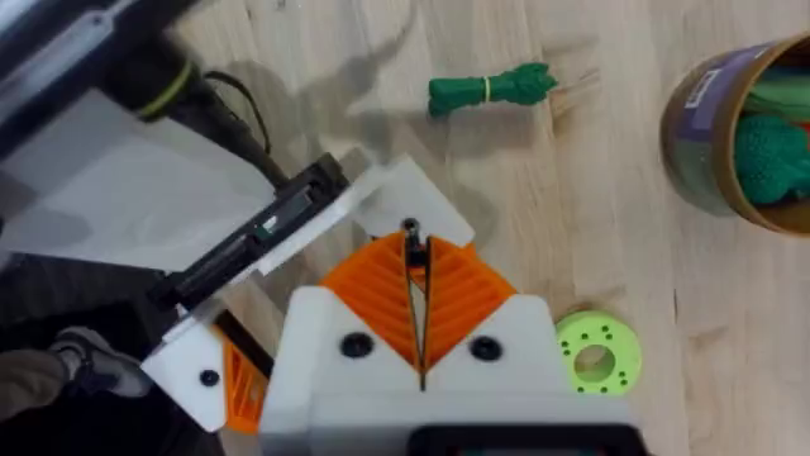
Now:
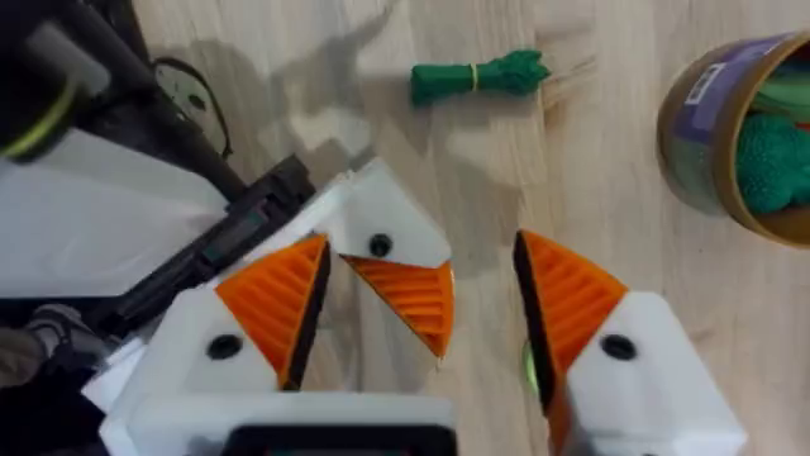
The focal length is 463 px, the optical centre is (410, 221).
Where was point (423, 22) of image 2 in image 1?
[439, 40]
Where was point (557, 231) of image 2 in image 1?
[569, 232]
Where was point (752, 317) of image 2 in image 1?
[763, 314]
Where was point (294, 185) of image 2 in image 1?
[333, 175]
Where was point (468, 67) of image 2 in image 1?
[481, 80]
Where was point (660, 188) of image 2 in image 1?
[665, 189]
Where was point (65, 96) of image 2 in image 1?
[184, 74]
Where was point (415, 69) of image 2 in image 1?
[432, 82]
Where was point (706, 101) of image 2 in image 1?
[704, 104]
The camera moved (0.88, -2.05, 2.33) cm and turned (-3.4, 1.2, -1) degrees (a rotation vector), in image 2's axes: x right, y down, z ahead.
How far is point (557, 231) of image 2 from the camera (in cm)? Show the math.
In image 1: (569, 232)
Lens distortion: small
Without the rotation = (569, 232) rotated by (3.4, -1.2, 1) degrees = (558, 207)
Disparity in y = 207 - 231 = -24 px
Pixels from centre = 207 - 221 = -14 px
Depth = (focal length * move down - pixels from centre * move ahead) / disparity = (463 * (-2.05) - (-14) * 2.33) / (-24) = (-949.15 - (-32.62)) / (-24) = -916.53 / (-24) = 38.2 cm
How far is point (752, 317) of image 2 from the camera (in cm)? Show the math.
In image 1: (763, 314)
Lens distortion: small
Without the rotation = (763, 314) rotated by (3.4, -1.2, 1) degrees = (743, 290)
Disparity in y = 290 - 317 = -27 px
Pixels from centre = 290 - 221 = 69 px
Depth = (focal length * move down - pixels from centre * move ahead) / disparity = (463 * (-2.05) - 69 * 2.33) / (-27) = (-949.15 - 160.77) / (-27) = -1109.92 / (-27) = 41.1 cm
